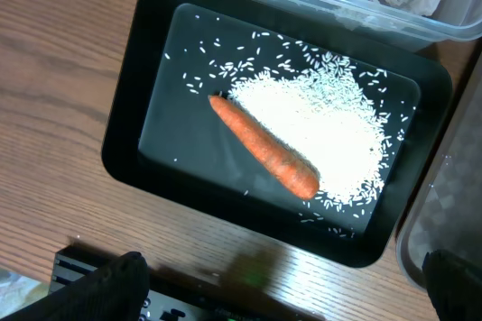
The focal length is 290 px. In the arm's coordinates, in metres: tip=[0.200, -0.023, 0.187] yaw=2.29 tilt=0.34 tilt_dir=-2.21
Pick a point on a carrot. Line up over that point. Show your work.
Carrot: at (292, 172)
Where the gripper would land: (296, 176)
Offset right in the image: about -0.004 m
Offset up in the image: about 0.003 m
Image right, in the arm's axes = (cos(yaw), sin(yaw)) = (cos(2.29), sin(2.29)) = (-0.659, 0.752)
Image up, in the arm's axes = (-sin(yaw), cos(yaw)) = (-0.752, -0.659)
Move = offset right * image right + offset up * image up = -0.004 * (-0.659, 0.752) + 0.003 * (-0.752, -0.659) = (0.000, -0.005) m
Target = tip + move = (0.200, -0.023) + (0.000, -0.005) = (0.200, -0.028) m
Length of the move = sqrt(0.000^2 + (-0.005)^2) = 0.005 m
Lined up to begin with (within 0.02 m)? 0.005 < 0.02, so yes
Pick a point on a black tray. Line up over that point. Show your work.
Black tray: at (166, 148)
Where the gripper would land: (296, 176)
Offset right in the image: about -0.135 m
Offset up in the image: about 0.021 m
Image right, in the arm's axes = (cos(yaw), sin(yaw)) = (cos(2.29), sin(2.29)) = (-0.659, 0.752)
Image up, in the arm's axes = (-sin(yaw), cos(yaw)) = (-0.752, -0.659)
Move = offset right * image right + offset up * image up = -0.135 * (-0.659, 0.752) + 0.021 * (-0.752, -0.659) = (0.073, -0.115) m
Target = tip + move = (0.200, -0.023) + (0.073, -0.115) = (0.273, -0.138) m
Length of the move = sqrt(0.073^2 + (-0.115)^2) = 0.136 m
Lined up to begin with (within 0.02 m)? 0.136 >= 0.02, so no
